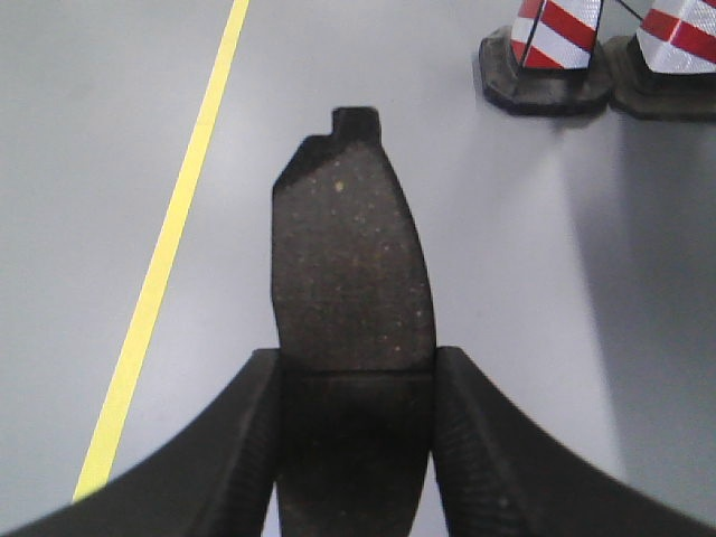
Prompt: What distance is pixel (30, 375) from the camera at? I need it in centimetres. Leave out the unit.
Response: 117.8

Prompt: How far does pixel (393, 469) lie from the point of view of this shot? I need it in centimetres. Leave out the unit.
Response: 12.3

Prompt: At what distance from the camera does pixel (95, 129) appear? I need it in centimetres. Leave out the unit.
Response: 162.7

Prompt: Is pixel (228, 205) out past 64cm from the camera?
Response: yep

